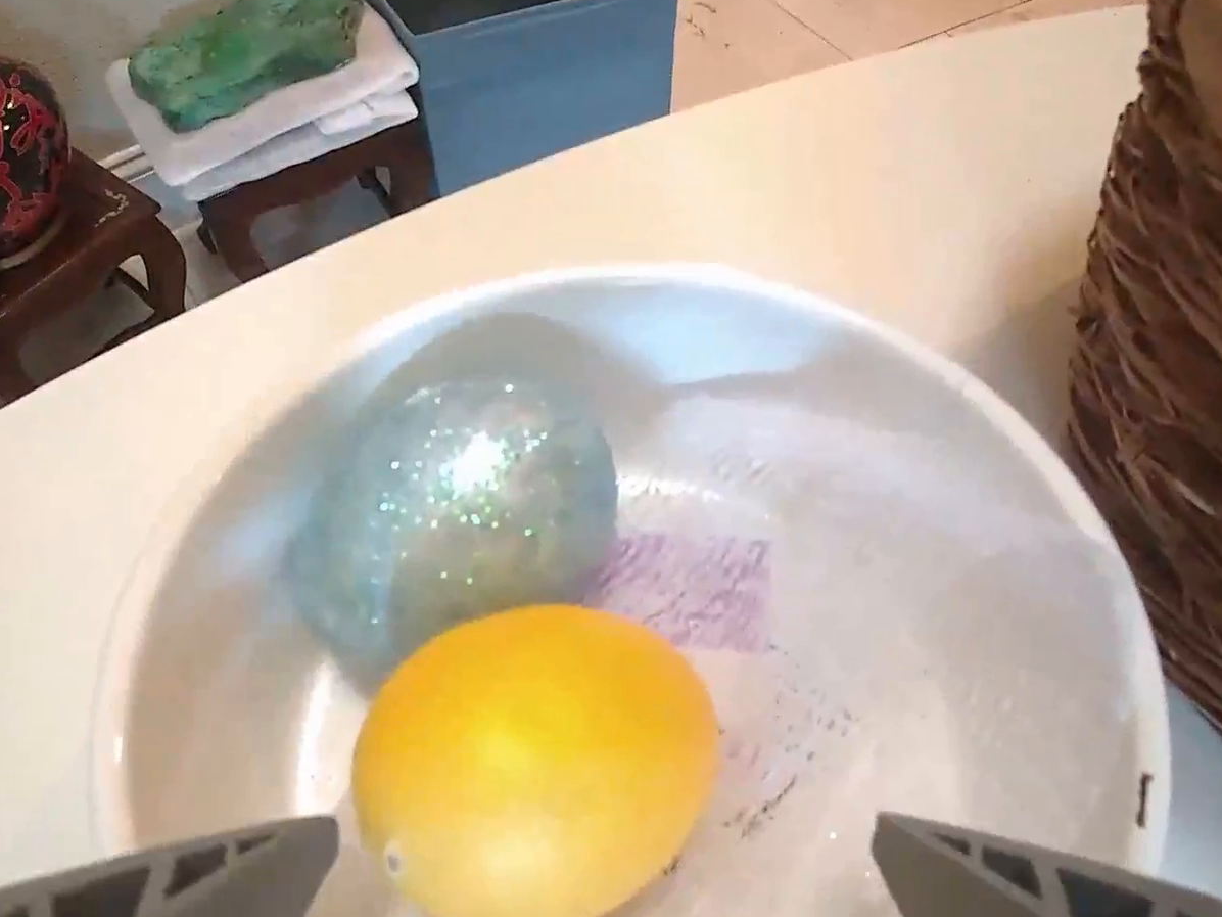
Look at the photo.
How wide is the yellow egg @ (532, 772), so I know how far to open the claw?
4.5 cm.
The yellow egg @ (532, 772) or the glittery blue egg @ (459, 504): which one is nearer the camera?
The yellow egg.
Using depth, how far is the yellow egg @ (532, 772) from the white bowl @ (1075, 534)?
8.1 cm.
